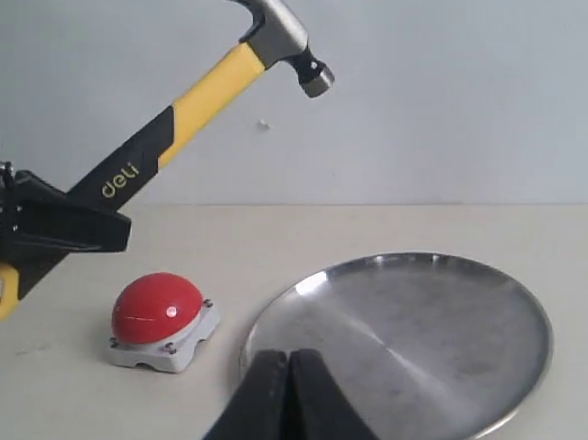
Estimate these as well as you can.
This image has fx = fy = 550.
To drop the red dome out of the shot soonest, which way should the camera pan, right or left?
right
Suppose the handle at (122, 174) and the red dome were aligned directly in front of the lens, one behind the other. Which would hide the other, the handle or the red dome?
the handle
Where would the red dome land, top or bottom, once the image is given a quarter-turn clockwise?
top
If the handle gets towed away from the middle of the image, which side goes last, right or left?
right
